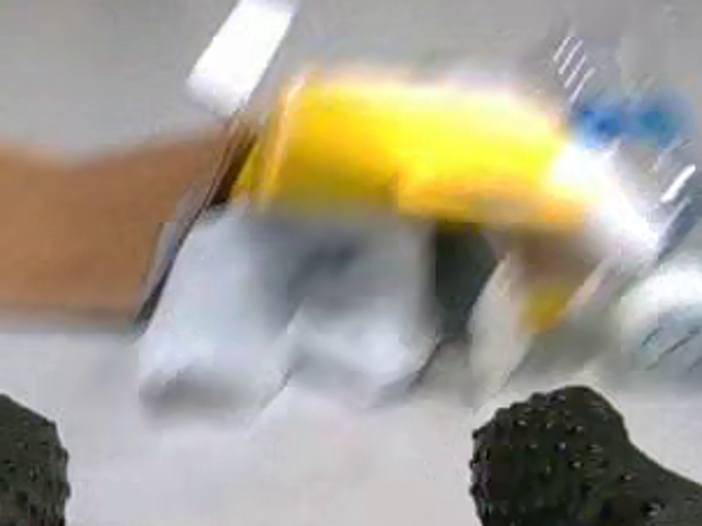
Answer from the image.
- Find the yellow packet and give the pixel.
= (434, 151)
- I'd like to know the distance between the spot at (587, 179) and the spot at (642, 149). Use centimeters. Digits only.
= 3.6
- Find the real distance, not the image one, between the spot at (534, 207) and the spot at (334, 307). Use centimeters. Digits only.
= 5.5
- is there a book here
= nope
